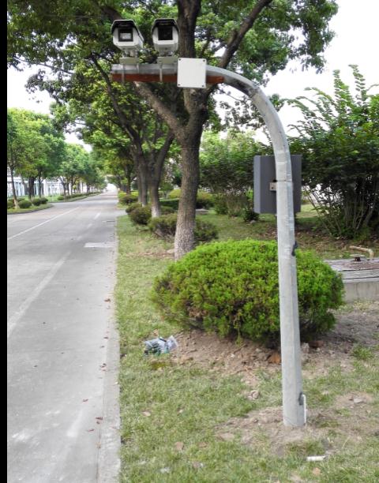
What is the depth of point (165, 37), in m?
3.359
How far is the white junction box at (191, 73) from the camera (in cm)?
327.7
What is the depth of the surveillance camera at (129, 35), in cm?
338.9
